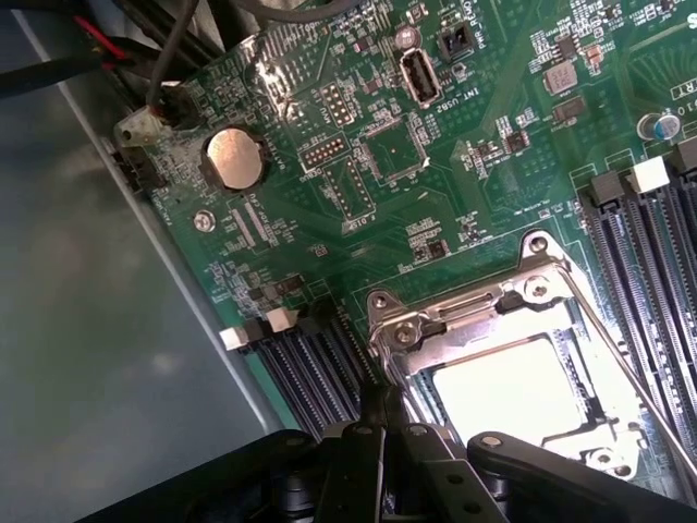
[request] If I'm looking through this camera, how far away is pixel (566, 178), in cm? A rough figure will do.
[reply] 13
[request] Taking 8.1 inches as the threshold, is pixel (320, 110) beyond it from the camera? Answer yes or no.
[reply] no
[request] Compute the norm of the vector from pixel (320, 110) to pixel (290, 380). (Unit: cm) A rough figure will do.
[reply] 10
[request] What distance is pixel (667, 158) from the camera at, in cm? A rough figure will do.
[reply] 11
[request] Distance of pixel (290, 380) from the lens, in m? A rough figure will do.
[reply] 0.17
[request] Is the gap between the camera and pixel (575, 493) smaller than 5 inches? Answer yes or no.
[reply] yes
